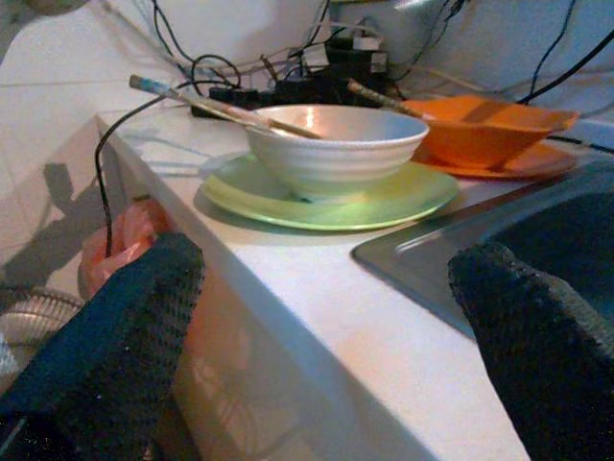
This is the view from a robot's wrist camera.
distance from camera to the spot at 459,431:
146 mm
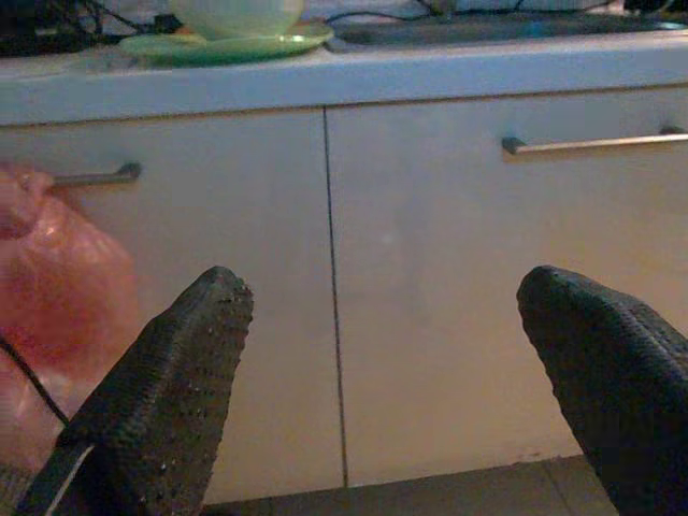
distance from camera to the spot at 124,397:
61 mm
